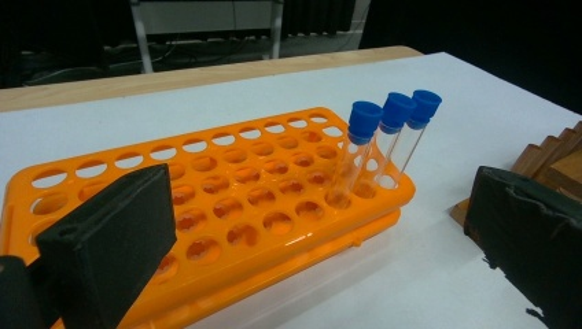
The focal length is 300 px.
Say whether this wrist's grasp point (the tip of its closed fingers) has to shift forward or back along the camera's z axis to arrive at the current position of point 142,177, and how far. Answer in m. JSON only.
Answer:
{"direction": "back", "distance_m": 0.038}

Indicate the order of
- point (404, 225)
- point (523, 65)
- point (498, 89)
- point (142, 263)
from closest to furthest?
point (142, 263) → point (404, 225) → point (498, 89) → point (523, 65)

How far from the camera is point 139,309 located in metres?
0.135

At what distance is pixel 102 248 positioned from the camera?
2.28 inches

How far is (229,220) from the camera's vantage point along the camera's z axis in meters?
0.175

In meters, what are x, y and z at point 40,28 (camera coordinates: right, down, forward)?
(-1.211, -0.664, 1.430)

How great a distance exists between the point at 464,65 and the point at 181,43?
1936 mm

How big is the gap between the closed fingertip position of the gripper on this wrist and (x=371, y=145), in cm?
8.0

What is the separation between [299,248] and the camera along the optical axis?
0.177 meters

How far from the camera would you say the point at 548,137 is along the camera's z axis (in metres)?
0.247

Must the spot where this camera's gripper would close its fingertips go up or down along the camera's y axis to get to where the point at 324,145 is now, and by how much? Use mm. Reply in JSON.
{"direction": "up", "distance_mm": 23}

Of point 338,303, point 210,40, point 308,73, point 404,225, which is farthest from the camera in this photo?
point 210,40

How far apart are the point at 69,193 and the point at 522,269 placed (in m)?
0.214

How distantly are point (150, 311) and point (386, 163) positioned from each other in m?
0.154

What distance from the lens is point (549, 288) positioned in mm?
61

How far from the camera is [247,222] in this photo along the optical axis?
17.5 cm

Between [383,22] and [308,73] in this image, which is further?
[383,22]

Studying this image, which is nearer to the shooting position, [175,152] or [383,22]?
[175,152]

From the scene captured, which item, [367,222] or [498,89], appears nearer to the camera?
[367,222]

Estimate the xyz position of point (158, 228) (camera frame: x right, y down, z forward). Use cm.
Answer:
(-3.5, 1.7, 7.8)

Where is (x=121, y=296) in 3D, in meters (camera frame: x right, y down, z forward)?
(-0.037, 0.029, 0.064)

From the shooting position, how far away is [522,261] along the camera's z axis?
0.219 feet

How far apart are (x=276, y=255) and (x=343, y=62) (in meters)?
0.475

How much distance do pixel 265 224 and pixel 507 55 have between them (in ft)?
3.524

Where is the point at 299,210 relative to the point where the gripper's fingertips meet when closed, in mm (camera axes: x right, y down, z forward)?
(-4, 22, 79)

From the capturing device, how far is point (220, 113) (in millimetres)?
346

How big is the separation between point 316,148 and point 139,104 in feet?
0.745
